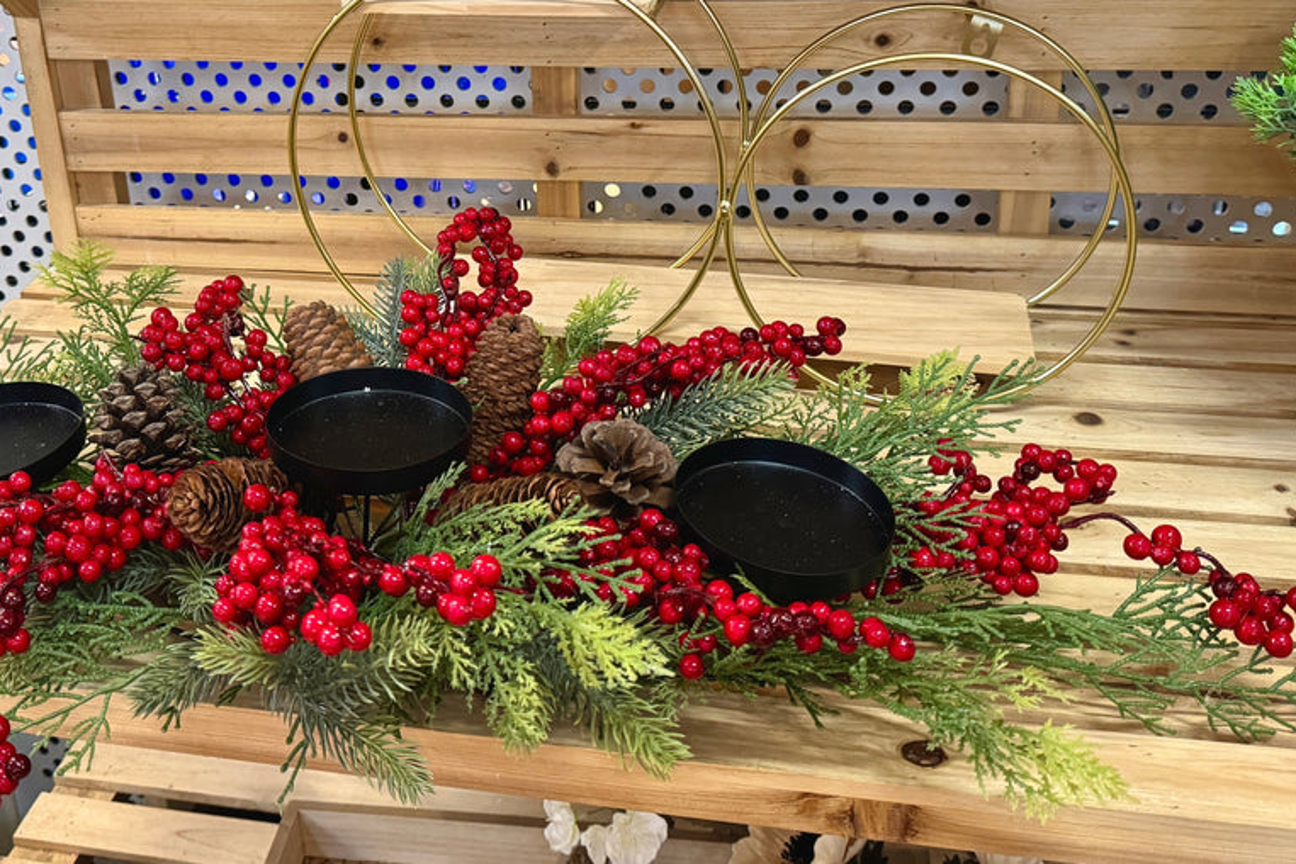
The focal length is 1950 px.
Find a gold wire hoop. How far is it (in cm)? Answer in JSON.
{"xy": [1013, 73], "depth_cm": 109.9}
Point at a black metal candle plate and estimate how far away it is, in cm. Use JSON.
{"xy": [785, 516], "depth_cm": 92.7}
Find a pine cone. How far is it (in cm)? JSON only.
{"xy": [501, 381], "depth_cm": 99.6}
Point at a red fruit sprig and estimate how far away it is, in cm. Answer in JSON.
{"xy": [9, 583], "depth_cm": 87.2}
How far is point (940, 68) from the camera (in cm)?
131.5
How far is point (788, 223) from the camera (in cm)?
141.1
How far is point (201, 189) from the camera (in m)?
1.517
